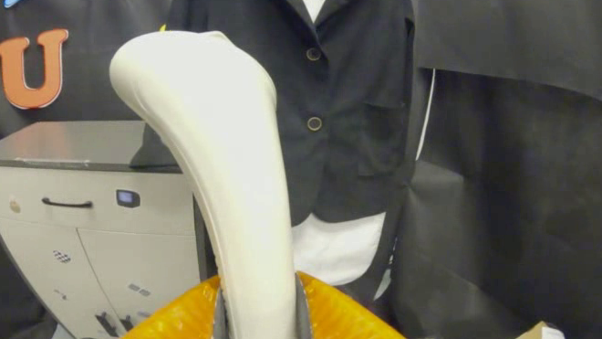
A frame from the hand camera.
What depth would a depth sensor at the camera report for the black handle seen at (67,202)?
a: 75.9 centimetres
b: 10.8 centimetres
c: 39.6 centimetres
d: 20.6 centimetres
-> c
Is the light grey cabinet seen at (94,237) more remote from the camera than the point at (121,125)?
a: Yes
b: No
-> b
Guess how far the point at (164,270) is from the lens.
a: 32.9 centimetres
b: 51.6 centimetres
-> b
